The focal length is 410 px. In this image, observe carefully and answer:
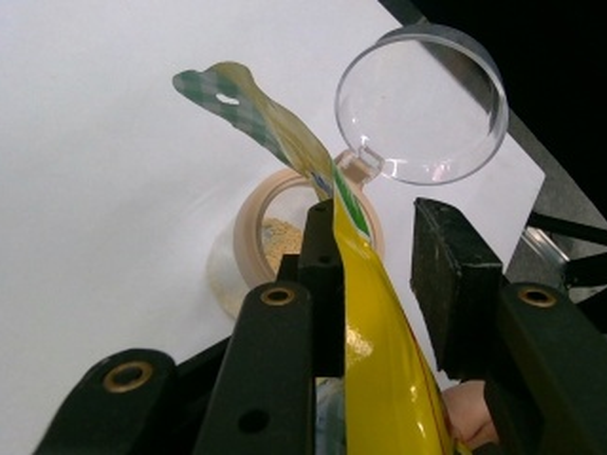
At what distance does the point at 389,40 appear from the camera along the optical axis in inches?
6.66

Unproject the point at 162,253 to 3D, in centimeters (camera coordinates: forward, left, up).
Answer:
(27.0, 8.9, -1.6)

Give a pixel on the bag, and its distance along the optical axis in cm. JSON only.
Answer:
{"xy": [374, 332], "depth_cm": 7.7}

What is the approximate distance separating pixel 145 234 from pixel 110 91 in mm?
101

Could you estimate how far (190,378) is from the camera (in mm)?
71

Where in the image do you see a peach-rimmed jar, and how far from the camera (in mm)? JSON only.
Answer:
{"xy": [255, 236], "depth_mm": 201}

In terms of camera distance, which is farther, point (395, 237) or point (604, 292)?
point (604, 292)

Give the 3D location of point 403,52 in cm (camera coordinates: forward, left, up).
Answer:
(17.2, -4.3, 7.5)

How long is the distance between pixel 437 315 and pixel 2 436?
0.776 feet

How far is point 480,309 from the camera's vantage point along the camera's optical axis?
0.258 feet

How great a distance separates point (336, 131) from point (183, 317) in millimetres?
192

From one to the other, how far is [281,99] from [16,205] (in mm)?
194

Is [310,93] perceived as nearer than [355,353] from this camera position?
No

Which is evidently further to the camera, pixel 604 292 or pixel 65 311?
pixel 604 292

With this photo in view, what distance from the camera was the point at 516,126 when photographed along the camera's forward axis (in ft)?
4.722

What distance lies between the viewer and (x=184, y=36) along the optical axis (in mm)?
319

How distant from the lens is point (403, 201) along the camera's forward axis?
35.5 centimetres

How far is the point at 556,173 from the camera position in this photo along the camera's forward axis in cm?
146.5

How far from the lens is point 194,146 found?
0.979 ft
